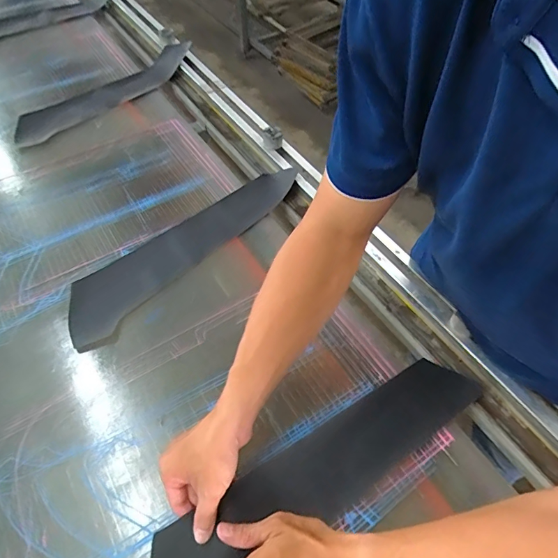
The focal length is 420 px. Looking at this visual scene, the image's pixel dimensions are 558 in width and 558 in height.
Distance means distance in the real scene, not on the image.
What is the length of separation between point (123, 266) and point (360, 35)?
520 millimetres

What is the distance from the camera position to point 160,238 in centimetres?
71.2

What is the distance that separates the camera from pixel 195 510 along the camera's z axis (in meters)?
0.453

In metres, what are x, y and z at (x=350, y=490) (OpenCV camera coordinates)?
(0.084, 0.249, 0.493)

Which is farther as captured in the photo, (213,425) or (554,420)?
(554,420)

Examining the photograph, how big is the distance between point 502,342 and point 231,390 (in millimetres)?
288

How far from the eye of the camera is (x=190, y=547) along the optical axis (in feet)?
1.483

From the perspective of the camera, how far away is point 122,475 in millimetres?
506

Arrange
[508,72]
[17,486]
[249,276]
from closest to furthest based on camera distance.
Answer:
1. [508,72]
2. [17,486]
3. [249,276]

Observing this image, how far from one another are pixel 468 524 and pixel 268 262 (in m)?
0.453

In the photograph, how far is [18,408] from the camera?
21.78 inches

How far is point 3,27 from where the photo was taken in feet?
3.775

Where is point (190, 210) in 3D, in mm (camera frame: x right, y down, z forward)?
(-158, -123, 753)

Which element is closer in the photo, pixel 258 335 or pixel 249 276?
pixel 258 335

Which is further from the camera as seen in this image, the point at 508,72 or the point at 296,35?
the point at 296,35

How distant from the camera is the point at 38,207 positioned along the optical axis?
759 mm

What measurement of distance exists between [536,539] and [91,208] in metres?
0.777

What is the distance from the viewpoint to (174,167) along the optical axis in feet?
2.708

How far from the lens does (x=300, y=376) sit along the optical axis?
0.582 m

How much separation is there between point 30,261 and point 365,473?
23.98 inches

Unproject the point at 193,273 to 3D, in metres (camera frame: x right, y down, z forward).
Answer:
(-0.139, -0.008, 0.681)

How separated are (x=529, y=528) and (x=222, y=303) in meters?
0.461

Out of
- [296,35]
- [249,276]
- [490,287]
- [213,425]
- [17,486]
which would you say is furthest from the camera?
[296,35]
